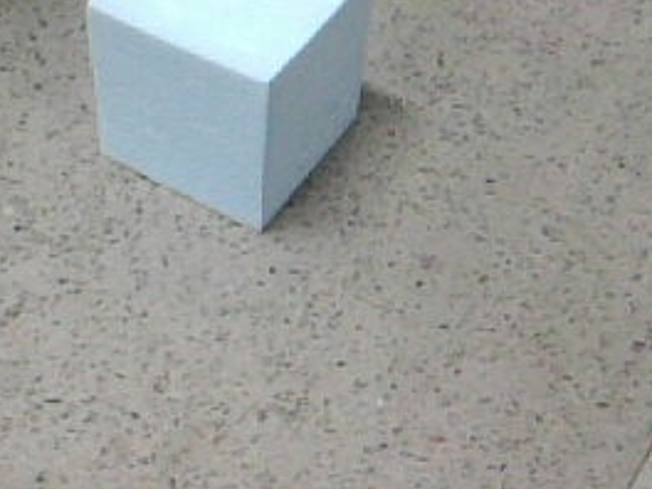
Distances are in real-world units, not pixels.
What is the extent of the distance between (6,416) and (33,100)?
12.0 cm

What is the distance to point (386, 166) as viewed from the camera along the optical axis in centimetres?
38.6

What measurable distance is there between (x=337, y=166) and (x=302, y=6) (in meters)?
0.06

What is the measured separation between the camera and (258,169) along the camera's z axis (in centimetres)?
34.3

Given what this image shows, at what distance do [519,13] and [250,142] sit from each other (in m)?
0.14

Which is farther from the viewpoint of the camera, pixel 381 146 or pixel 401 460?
pixel 381 146

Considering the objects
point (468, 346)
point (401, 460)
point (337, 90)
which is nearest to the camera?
point (401, 460)

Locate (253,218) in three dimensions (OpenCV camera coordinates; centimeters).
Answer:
(-2.2, -0.8, 36.0)

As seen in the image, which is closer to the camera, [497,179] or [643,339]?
[643,339]

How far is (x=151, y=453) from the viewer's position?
12.24 inches

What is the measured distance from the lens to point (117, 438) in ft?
1.03

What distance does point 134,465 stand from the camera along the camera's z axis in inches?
12.13

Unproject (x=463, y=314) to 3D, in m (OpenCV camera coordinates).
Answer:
(0.039, 0.020, 0.350)

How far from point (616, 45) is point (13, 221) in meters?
0.21

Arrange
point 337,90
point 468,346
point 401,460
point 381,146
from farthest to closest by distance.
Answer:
point 381,146 > point 337,90 > point 468,346 > point 401,460

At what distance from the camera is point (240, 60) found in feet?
1.05

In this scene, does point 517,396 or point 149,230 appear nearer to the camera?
point 517,396

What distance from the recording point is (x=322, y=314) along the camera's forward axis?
13.60 inches

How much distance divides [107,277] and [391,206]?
0.295 ft

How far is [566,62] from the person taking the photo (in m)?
0.42

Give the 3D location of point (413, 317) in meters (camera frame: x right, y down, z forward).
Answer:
(0.025, 0.021, 0.348)

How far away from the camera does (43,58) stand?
0.40 meters

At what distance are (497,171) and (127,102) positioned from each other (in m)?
0.12
